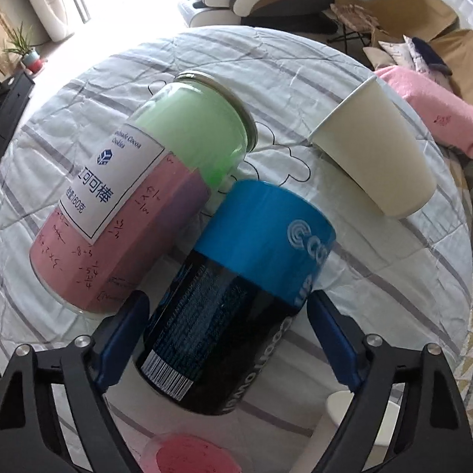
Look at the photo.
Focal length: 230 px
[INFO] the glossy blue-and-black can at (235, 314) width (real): 5cm
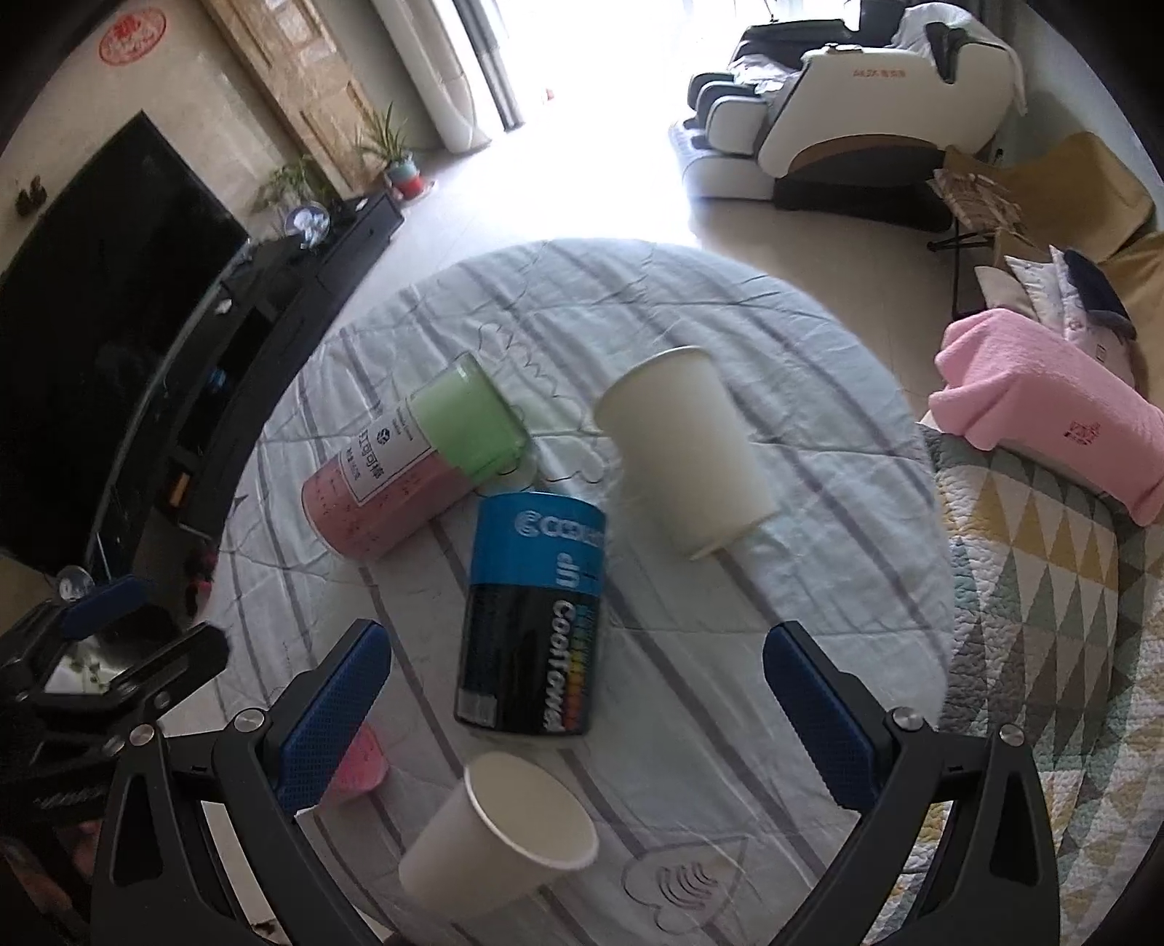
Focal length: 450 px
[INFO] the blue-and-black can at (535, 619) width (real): 6cm
